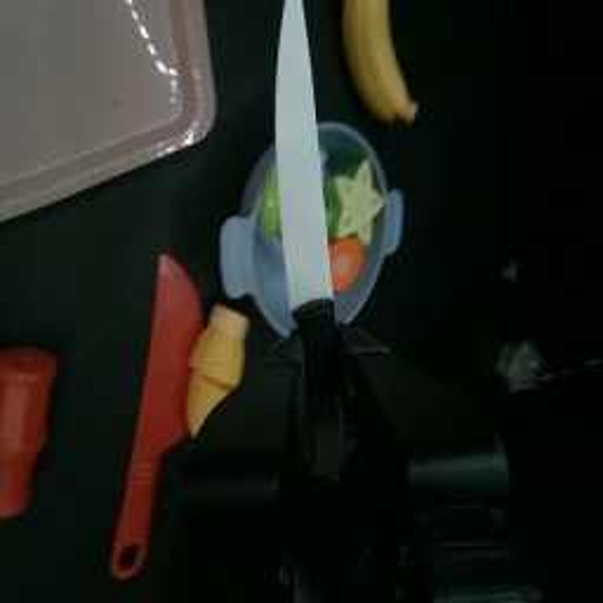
Query: please estimate depth for the white blade @ (293, 142)
Answer in a sentence.
Result: It's roughly 11.5 centimeters from the lens.
Query: Give me the depth of the banana @ (378, 60). Tell me briefly.
Result: Estimated at 28.1 centimeters.
Query: In three-dimensional space, how far apart are the banana @ (378, 60) and the white blade @ (293, 142)? Tell me briefly.
Result: roughly 20.3 centimeters
Query: How do the pairing knife @ (156, 406) and the spot at (484, 29) compare, which is closer to the camera? Answer in a sentence.
Result: The pairing knife @ (156, 406) is nearer the lens.
Query: From this vantage point, how far off is the spot at (260, 276)? Tell me briefly.
Result: 26.4 centimeters, roughly.
